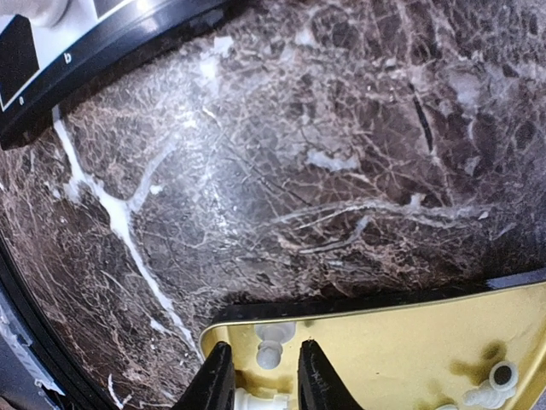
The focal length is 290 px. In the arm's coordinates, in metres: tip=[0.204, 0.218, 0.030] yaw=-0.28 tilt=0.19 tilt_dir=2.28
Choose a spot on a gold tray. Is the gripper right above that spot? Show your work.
Gold tray: pixel (414, 356)
Where the gripper would land: (266, 354)
Offset right in the image ≈ 0.063 m
Offset up in the image ≈ -0.016 m
Image right, in the arm's axes = (cos(yaw), sin(yaw)) = (cos(-0.28), sin(-0.28)) = (0.961, -0.276)
Image up, in the arm's axes = (-sin(yaw), cos(yaw)) = (0.276, 0.961)
Move = offset right × image right + offset up × image up = 0.063 × (0.961, -0.276) + (-0.016) × (0.276, 0.961) = (0.056, -0.033) m
Target = tip + move = (0.204, 0.218) + (0.056, -0.033) = (0.260, 0.185) m
Distance to move = √(0.056² + (-0.033)²) = 0.065 m
Lined up (within 0.02 m)? 0.065 ≥ 0.02, so no
